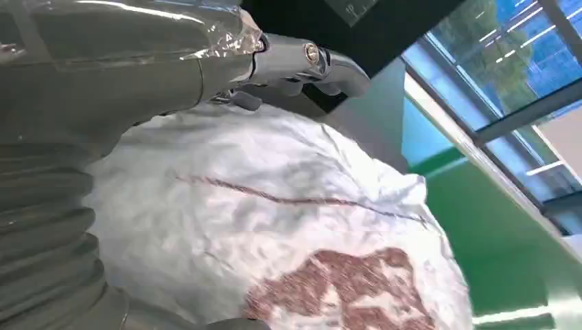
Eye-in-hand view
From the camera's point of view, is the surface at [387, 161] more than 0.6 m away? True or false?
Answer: False
